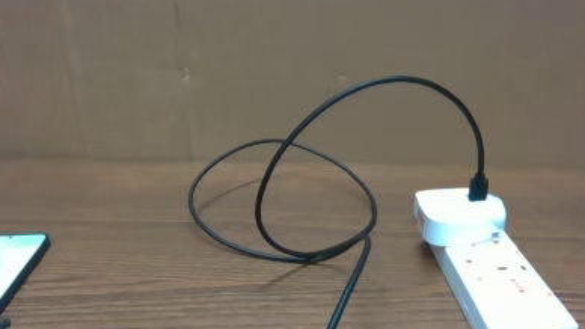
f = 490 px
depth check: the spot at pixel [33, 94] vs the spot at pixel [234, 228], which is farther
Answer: spot at pixel [33, 94]
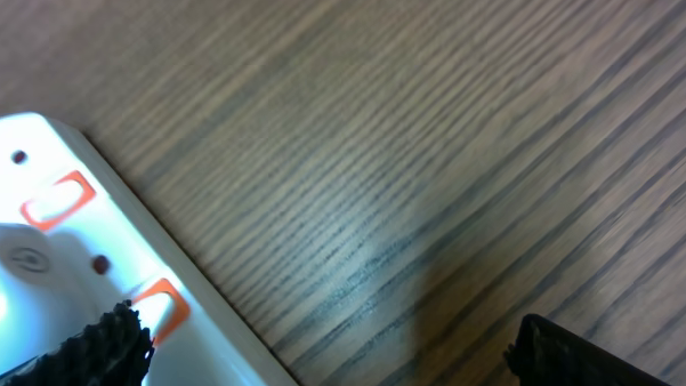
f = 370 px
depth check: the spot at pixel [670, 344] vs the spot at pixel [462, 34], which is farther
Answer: spot at pixel [462, 34]
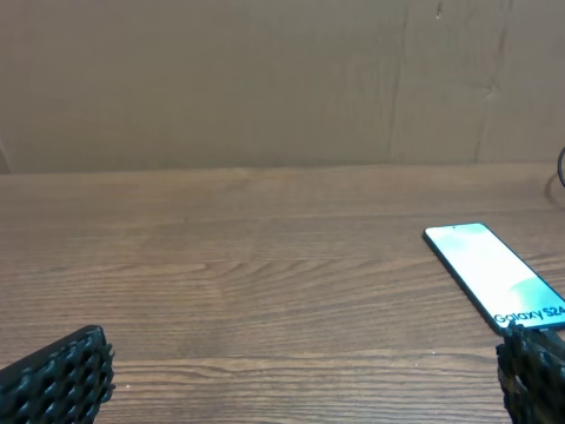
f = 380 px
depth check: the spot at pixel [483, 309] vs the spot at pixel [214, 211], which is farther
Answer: spot at pixel [214, 211]
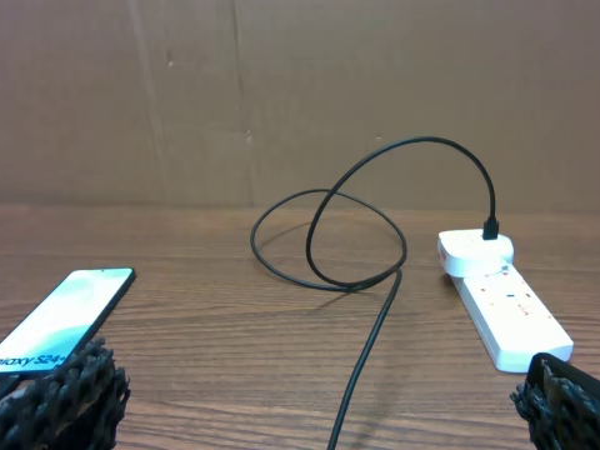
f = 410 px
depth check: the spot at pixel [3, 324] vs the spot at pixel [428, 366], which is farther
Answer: spot at pixel [3, 324]
